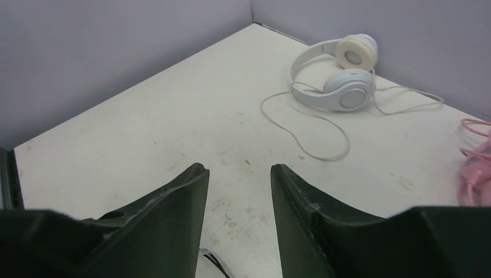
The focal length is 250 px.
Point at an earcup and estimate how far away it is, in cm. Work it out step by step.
Location: (356, 48)
Edges: (334, 52), (377, 52)
Apparent span = 377 - 334 = 43 px
True span ≈ 8.6 cm
Distance = focal length × true span / apparent span = 250 × 8.6 / 43 = 50.0 cm
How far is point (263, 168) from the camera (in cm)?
42.7
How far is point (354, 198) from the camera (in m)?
0.37
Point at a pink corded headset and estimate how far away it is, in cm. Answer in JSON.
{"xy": [476, 168], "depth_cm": 31.9}
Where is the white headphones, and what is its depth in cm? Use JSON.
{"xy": [348, 91], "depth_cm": 44.1}
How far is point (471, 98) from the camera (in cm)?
43.8
